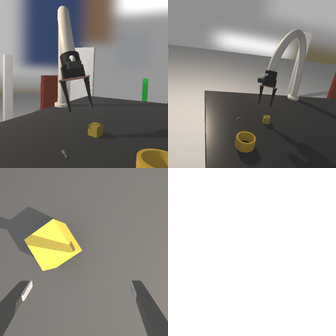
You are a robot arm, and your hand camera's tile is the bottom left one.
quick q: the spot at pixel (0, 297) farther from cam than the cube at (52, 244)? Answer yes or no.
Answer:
yes
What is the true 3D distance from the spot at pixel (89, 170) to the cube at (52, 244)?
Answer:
It comes to 9.6 centimetres.
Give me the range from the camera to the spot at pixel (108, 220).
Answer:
22.2 centimetres.
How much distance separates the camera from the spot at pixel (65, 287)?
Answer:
It's roughly 23.5 centimetres from the lens.
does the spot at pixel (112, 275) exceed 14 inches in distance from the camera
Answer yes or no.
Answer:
no
